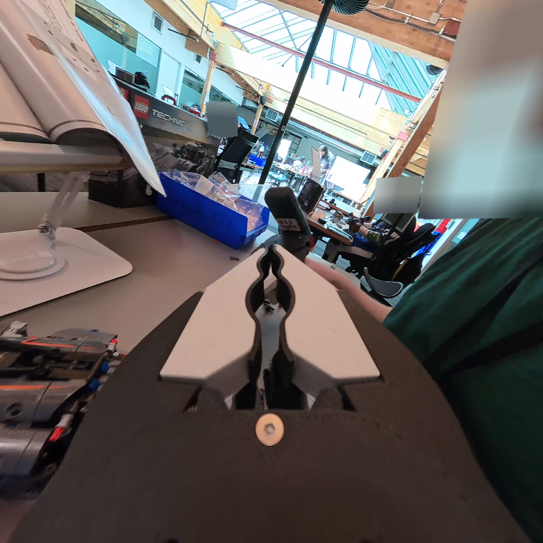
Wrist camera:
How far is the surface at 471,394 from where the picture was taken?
approximately 21.5 cm
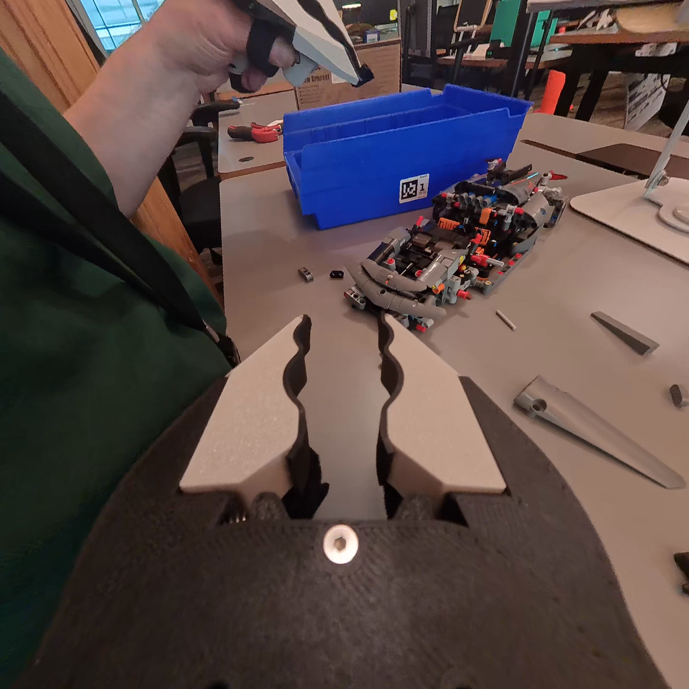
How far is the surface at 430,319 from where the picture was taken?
approximately 25.5 cm
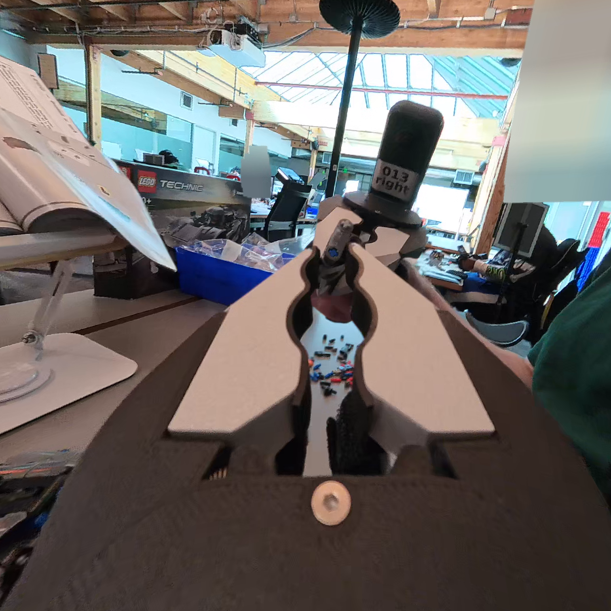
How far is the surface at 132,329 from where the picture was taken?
approximately 55.8 cm
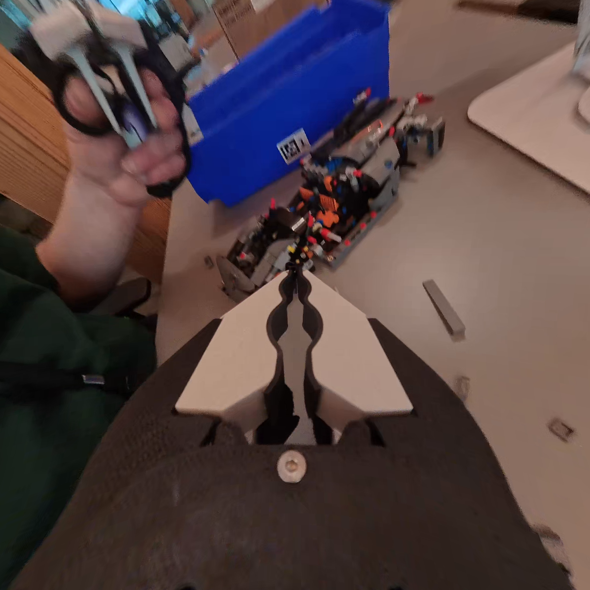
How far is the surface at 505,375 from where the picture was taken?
approximately 15.4 cm
